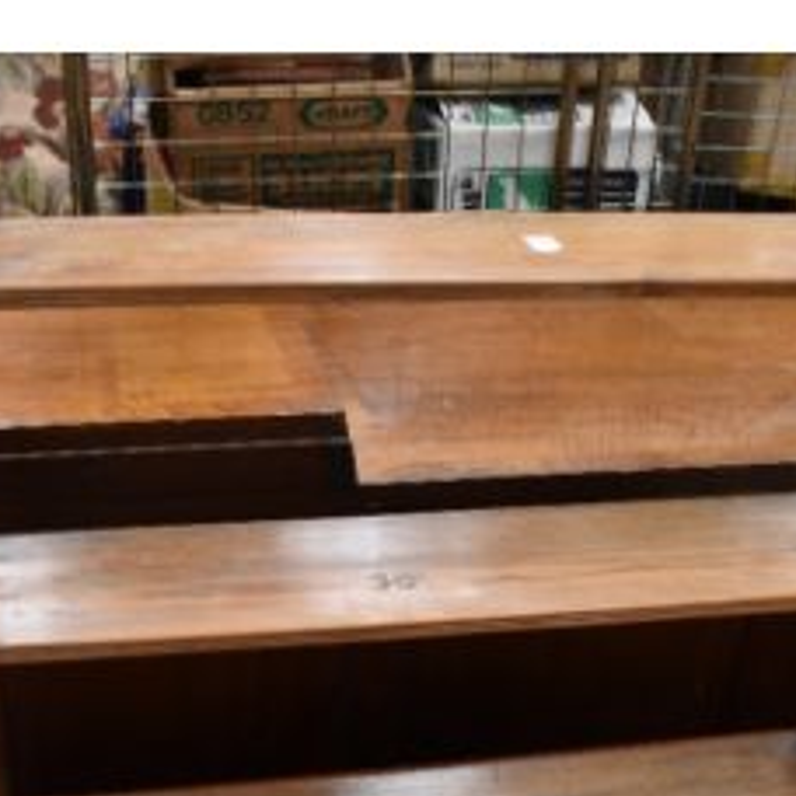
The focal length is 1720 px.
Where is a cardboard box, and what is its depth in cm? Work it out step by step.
Pixel: (288, 130)
Edge pixels: (151, 120), (410, 137)
Size in the image = sqrt((410 - 151)**2 + (137 - 120)**2) = 260 px
Real size ~ 33.3 cm
Depth = focal length * real size / size in the image = 1720 * 33.3 / 260 = 220.3 cm
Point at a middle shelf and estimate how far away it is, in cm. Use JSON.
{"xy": [445, 574], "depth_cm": 140.0}
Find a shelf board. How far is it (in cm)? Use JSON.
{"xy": [466, 256], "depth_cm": 126.0}
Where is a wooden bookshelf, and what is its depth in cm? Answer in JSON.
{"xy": [480, 574], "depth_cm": 140.3}
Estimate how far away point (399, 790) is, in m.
1.62
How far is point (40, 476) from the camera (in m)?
1.57
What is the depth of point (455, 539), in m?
1.45
